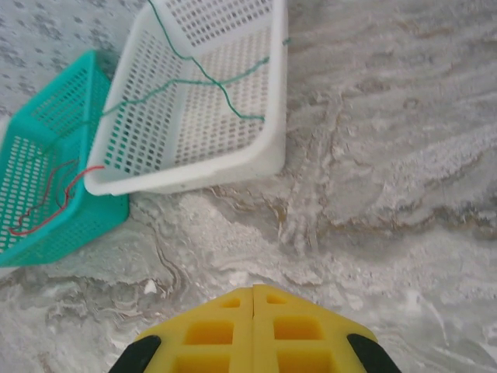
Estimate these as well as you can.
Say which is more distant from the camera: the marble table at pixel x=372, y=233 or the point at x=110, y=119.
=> The point at x=110, y=119
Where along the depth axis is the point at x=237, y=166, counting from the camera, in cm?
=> 26.3 cm
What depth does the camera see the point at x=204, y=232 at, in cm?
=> 38.2 cm
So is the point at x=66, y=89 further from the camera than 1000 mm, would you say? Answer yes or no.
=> No
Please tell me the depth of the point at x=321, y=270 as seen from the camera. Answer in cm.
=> 29.2 cm
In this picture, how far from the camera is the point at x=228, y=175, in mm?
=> 333 mm
